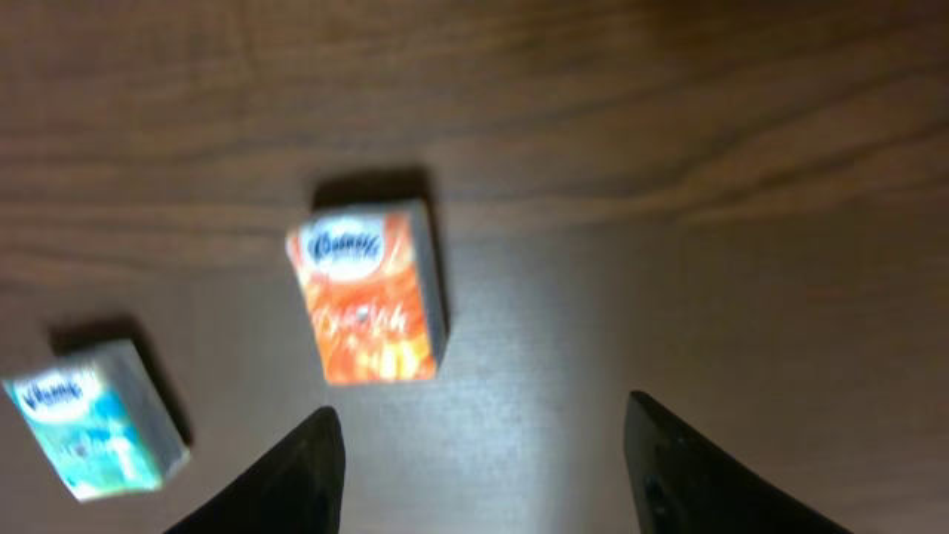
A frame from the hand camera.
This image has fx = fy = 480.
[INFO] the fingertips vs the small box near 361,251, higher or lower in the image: lower
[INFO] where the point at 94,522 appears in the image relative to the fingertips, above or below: below
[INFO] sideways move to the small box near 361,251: left 4.4 cm
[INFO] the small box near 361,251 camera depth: 19.0 cm
